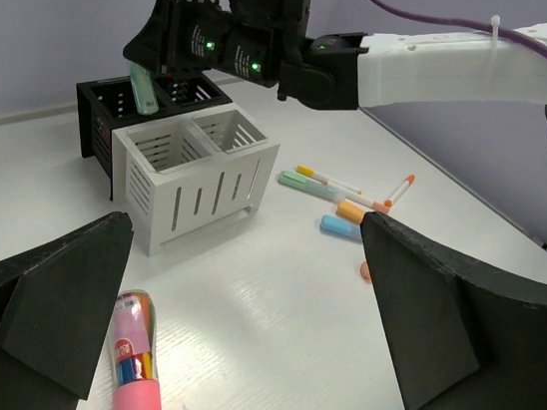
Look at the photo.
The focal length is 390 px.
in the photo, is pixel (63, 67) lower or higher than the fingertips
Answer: In the photo, pixel (63, 67) appears higher than the fingertips.
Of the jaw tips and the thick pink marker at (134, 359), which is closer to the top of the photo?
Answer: The jaw tips are nearer the top of the photo than the thick pink marker at (134, 359).
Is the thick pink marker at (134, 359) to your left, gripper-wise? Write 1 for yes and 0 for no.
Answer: 1
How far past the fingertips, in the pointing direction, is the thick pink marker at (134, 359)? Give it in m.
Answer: The approach depth from the fingertips to the thick pink marker at (134, 359) is about 0.016 m.
